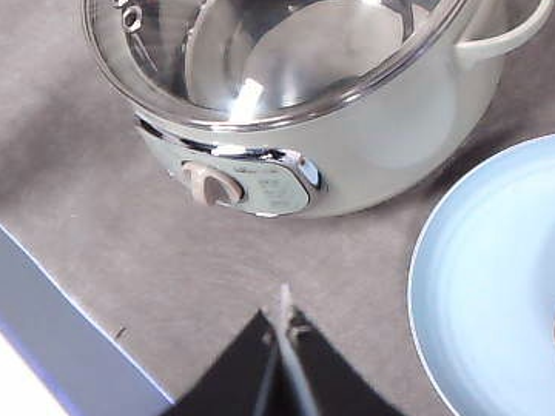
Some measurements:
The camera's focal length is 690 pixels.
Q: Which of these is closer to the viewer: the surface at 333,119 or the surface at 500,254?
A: Going with the surface at 333,119.
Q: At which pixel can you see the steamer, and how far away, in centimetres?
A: 423,117, 37.9 centimeters
